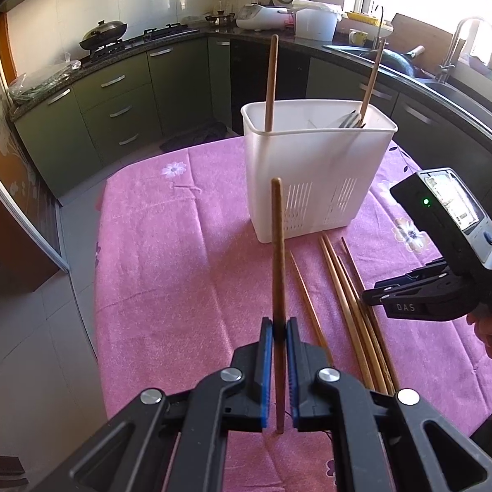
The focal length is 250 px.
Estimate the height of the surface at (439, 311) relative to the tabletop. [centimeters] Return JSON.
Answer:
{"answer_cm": 12.1}
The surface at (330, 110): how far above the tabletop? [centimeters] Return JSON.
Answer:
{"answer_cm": 14.6}
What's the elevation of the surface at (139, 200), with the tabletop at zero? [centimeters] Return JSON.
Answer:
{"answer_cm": 0.0}
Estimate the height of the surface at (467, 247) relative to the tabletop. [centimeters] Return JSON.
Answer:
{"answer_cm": 15.8}
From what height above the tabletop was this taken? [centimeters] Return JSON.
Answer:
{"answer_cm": 25.7}
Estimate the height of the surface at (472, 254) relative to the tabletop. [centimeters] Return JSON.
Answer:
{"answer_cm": 15.8}
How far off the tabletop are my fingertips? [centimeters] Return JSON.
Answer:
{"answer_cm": 12.7}
